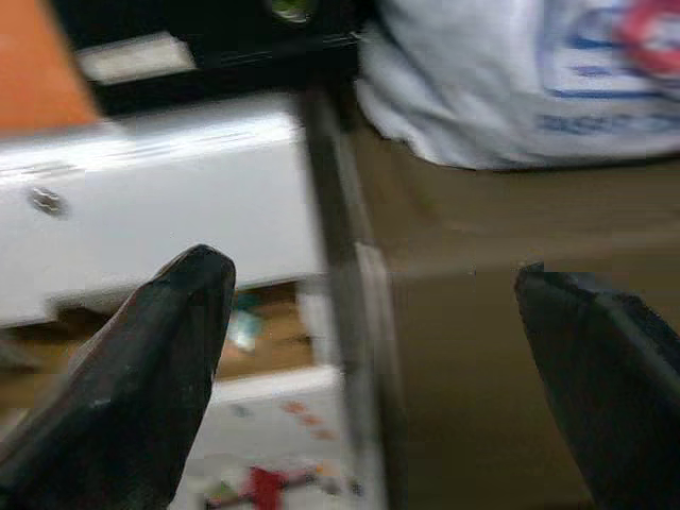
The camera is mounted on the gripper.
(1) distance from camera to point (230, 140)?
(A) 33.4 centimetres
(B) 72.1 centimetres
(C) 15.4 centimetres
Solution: A
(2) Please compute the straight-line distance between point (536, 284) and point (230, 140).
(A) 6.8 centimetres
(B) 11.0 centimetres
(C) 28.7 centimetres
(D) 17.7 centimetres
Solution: C
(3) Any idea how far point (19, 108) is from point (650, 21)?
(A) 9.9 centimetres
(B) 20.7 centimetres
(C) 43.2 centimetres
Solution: C
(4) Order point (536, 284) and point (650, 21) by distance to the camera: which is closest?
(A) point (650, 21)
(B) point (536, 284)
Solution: B
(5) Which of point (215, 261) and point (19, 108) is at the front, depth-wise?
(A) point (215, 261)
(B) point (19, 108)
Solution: A
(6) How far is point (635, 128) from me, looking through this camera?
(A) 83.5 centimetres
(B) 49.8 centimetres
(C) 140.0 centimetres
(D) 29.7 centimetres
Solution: D
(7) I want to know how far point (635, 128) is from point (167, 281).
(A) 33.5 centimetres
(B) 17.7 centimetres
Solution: A
